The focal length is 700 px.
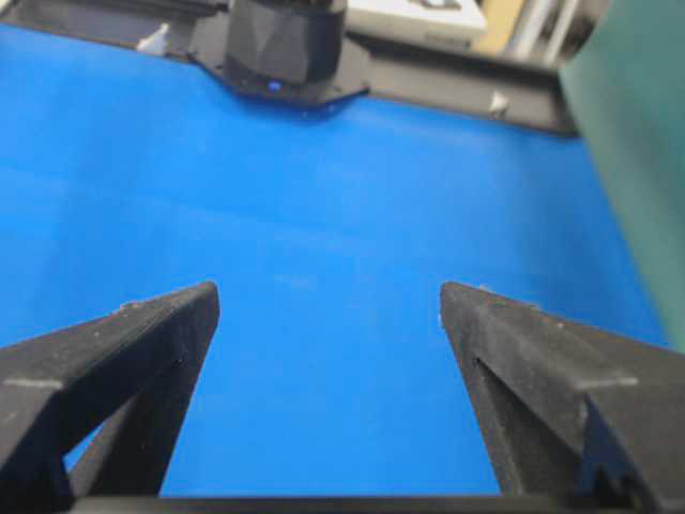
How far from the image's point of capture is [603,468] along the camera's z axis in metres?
0.083

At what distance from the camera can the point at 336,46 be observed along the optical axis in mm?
721

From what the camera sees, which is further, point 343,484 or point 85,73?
point 85,73

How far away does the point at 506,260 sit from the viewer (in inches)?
24.29

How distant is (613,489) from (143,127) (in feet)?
2.008

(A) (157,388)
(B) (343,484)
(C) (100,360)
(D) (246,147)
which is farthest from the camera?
(D) (246,147)

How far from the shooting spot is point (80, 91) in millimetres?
654

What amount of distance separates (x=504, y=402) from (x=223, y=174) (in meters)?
0.516

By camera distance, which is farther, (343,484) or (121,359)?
(343,484)

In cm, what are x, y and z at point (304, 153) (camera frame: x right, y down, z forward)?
(-3.1, -10.7, 66.0)

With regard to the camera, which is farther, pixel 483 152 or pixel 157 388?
pixel 483 152

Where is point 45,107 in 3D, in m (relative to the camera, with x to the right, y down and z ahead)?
(-0.263, -0.143, 0.626)

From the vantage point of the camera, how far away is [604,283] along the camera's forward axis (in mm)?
627

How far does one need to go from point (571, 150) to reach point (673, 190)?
160mm

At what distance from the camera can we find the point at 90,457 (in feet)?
0.393

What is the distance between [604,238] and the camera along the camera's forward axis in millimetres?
672

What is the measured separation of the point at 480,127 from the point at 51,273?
1.542 feet

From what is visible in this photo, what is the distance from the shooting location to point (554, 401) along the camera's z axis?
0.096 meters

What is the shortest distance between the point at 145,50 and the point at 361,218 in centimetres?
30.4

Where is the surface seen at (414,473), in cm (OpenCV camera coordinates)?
(4.9, 13.2, 44.4)

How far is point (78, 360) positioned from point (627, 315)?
583mm

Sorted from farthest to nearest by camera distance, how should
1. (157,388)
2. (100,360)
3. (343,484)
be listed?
(343,484) → (157,388) → (100,360)

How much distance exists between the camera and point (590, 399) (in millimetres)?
85
